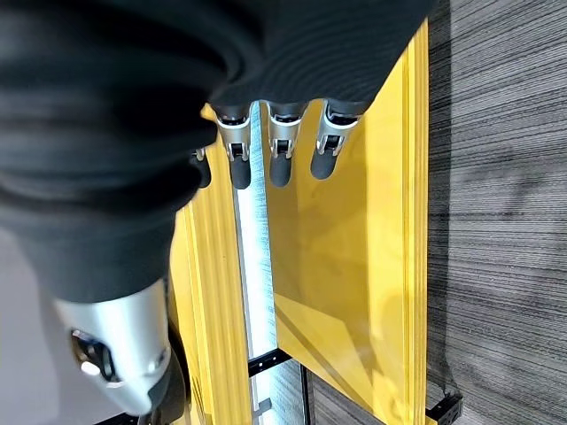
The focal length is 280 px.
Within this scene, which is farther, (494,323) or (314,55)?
(494,323)

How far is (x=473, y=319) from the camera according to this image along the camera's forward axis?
0.53m

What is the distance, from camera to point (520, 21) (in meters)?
0.40

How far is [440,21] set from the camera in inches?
19.32

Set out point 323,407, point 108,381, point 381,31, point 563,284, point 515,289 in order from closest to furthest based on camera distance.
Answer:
point 381,31 < point 108,381 < point 563,284 < point 515,289 < point 323,407

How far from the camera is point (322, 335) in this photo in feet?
2.15

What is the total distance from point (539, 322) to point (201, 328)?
541 mm

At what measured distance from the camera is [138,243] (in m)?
0.06

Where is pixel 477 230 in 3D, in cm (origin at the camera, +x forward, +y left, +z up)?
(49.9, -37.1, -0.8)

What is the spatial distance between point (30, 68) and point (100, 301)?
0.05 m

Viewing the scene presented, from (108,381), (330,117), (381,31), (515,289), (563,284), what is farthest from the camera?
(515,289)

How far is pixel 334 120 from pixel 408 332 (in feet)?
1.45

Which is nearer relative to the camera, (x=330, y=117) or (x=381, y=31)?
(x=381, y=31)

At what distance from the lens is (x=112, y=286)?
0.223ft

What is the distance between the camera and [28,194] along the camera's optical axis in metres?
0.05

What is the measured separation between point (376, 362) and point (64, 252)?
580 mm

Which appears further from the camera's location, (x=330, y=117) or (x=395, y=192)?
(x=395, y=192)

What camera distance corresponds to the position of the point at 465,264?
0.53 m

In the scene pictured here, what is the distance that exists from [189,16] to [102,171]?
0.03 meters

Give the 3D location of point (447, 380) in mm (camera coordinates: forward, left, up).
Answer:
(585, -372, -323)

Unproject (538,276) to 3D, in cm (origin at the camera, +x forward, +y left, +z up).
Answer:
(44.0, -42.6, -8.0)

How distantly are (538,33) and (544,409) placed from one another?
0.59 m

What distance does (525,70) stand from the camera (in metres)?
0.41
